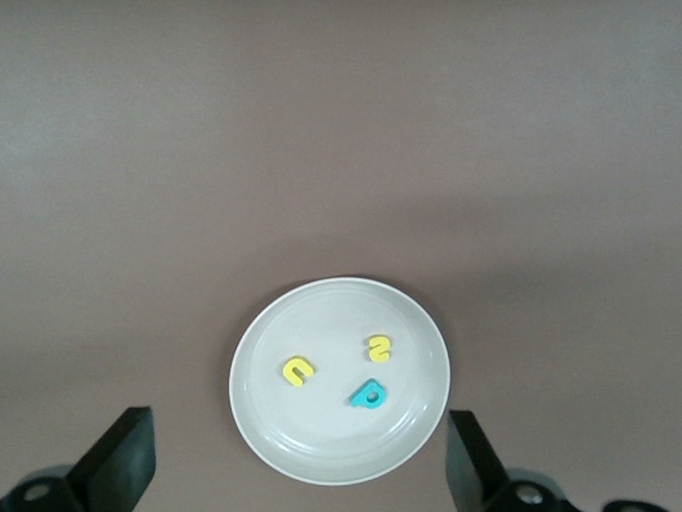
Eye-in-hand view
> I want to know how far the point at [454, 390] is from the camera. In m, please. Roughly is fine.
0.49 m
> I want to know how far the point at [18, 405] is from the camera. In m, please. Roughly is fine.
0.44 m
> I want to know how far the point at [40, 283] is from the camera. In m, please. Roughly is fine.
0.43 m
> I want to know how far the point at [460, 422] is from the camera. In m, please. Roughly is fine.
0.14 m
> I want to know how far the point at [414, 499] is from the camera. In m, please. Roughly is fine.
0.51 m
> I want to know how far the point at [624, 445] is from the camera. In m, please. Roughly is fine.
0.52 m
